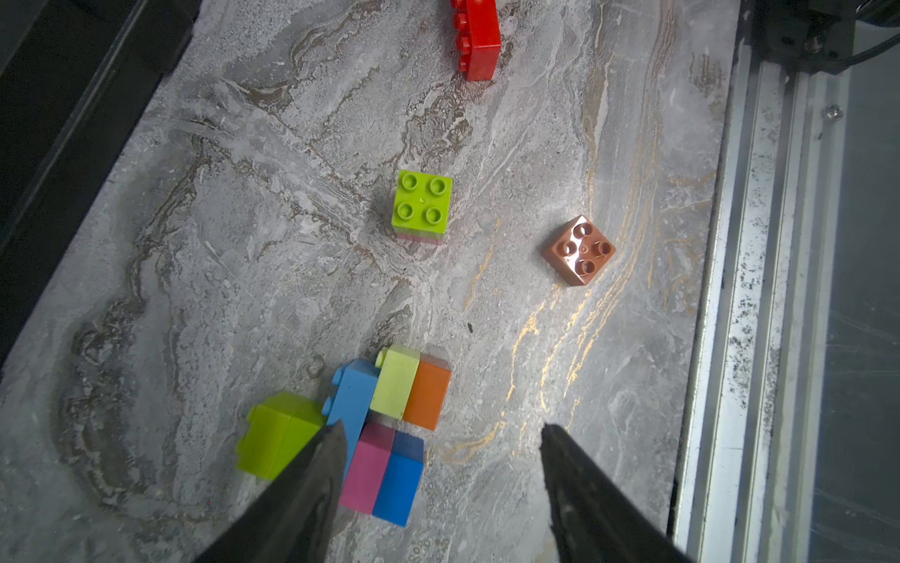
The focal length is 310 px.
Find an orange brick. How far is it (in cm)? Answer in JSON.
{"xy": [432, 374], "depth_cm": 17.6}
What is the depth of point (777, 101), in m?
0.24
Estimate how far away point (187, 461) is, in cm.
19.3
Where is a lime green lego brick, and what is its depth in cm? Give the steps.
Pixel: (398, 358)
Edge pixels: (379, 376), (411, 386)
Span in pixels = √((411 - 379)² + (386 - 376)²) = 34 px
True span ≈ 1.9 cm
Depth = focal length × true span / span in pixels = 310 × 1.9 / 34 = 17.3 cm
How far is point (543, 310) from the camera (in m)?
0.21
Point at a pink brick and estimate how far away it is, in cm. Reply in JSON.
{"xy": [376, 438], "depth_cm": 18.0}
